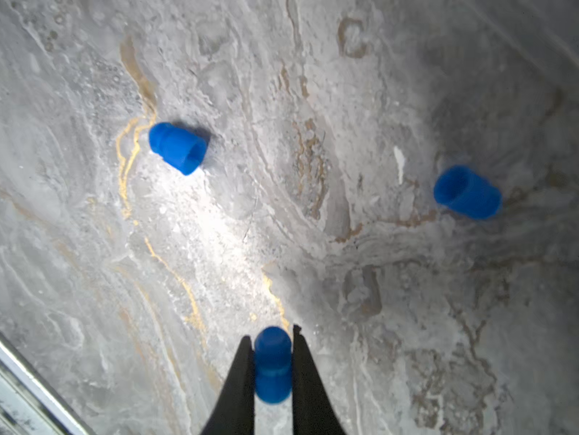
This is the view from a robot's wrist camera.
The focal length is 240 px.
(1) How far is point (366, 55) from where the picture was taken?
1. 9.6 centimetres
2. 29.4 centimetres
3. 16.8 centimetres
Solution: 1
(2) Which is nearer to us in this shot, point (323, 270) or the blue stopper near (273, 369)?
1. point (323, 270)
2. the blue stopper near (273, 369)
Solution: 2
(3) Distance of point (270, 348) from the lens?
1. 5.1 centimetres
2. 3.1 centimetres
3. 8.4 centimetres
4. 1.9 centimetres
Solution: 3
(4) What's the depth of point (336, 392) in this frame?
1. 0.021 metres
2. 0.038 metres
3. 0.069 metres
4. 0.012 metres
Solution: 3
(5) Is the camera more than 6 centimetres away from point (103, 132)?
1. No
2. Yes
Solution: 2
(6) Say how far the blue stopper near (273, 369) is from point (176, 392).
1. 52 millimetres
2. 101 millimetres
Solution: 2
